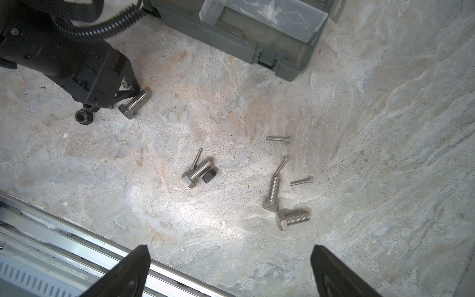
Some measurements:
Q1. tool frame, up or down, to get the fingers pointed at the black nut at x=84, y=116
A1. up

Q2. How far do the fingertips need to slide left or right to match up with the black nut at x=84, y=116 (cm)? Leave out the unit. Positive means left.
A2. 24.3

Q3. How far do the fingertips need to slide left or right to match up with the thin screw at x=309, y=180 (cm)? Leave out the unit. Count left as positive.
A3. -13.0

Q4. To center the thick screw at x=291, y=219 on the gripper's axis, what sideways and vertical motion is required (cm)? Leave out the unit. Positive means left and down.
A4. (-9.9, 10.8)

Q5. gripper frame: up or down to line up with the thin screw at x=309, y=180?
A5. down

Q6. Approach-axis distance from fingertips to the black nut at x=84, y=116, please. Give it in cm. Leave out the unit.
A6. 22.5

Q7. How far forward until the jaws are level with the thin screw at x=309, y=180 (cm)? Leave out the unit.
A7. 16.0

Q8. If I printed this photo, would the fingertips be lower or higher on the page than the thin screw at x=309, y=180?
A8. lower

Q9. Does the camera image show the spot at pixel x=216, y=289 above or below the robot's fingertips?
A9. below

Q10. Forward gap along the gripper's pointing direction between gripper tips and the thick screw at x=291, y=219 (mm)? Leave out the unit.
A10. 131

